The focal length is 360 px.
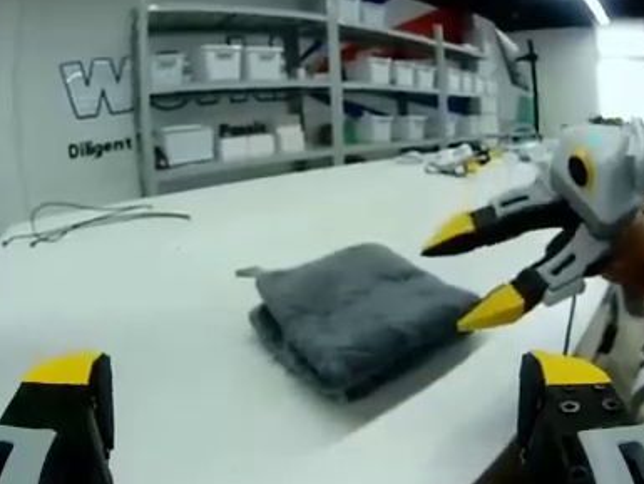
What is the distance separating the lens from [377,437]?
23.2 centimetres

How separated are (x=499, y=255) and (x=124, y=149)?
8.908 ft

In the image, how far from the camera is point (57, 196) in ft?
7.04

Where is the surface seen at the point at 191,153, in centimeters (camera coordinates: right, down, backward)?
(-95.5, -63.4, -241.8)

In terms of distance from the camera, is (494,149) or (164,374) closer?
(164,374)

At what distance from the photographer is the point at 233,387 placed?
0.29 meters

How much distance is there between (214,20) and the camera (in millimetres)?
2221

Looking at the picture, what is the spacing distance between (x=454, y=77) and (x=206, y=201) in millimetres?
3840

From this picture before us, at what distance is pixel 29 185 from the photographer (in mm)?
1969

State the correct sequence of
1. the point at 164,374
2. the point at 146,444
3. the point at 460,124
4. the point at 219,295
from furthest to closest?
the point at 460,124 → the point at 219,295 → the point at 164,374 → the point at 146,444

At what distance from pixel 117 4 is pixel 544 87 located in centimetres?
621.1

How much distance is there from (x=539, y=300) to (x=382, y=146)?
3068 mm

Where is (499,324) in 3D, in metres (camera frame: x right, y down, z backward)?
(0.121, 0.059, -0.219)

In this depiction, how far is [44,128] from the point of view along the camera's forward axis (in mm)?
1950

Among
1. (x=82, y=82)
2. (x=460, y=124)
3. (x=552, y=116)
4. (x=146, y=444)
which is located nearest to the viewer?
(x=146, y=444)

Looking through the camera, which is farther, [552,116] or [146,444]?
[552,116]

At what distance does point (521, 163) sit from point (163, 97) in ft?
8.40

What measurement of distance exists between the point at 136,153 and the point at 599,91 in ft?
20.64

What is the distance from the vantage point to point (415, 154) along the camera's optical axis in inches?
59.40

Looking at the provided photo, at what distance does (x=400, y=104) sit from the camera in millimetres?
4051

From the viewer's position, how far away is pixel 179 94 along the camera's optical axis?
100.47 inches

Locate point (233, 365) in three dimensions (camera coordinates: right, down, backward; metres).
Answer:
(-0.083, 0.119, -0.318)

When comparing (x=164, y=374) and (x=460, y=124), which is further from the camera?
(x=460, y=124)
